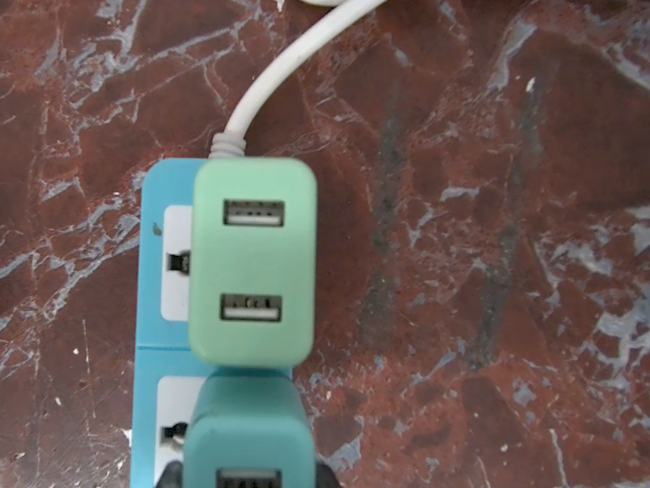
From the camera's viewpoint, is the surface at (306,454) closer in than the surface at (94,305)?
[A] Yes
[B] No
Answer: [A]
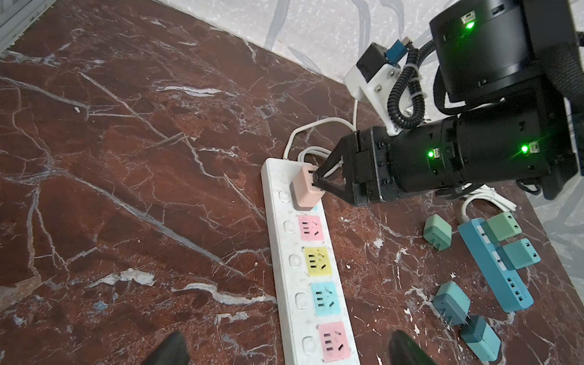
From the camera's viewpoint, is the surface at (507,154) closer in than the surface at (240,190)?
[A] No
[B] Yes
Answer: [B]
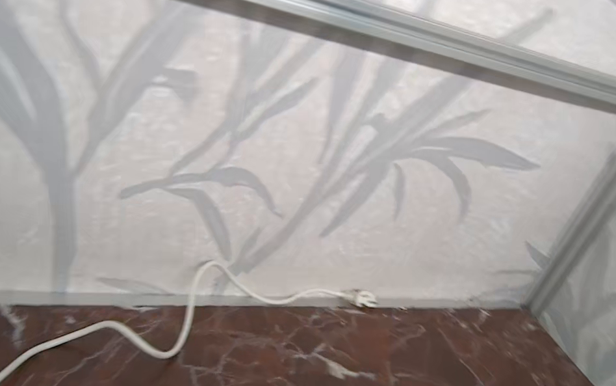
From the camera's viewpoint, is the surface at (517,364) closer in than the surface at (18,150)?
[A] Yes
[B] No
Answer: [B]
